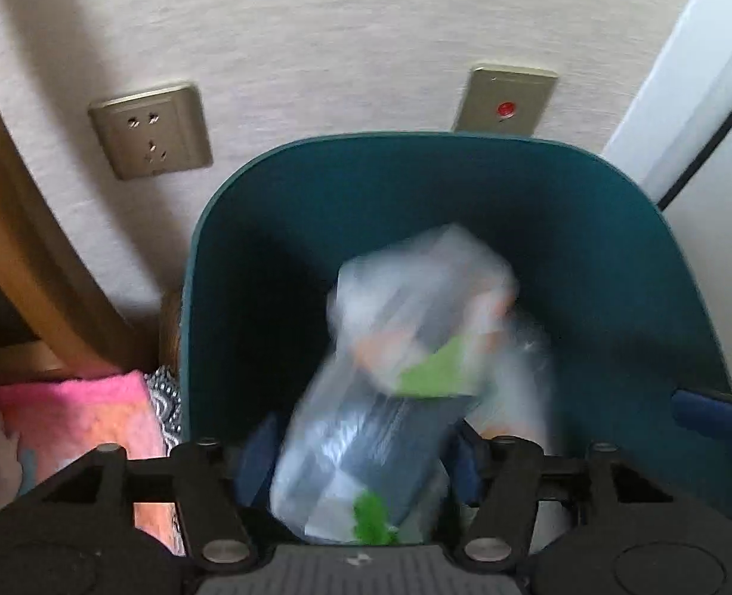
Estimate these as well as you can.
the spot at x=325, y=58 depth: 0.267 m.
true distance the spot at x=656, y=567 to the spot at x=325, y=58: 0.304 m.
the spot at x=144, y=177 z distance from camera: 0.313 m.
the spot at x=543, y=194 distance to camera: 0.212 m.
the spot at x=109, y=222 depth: 0.344 m.
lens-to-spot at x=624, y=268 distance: 0.202 m.
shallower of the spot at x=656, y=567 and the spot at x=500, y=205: The spot at x=656, y=567.
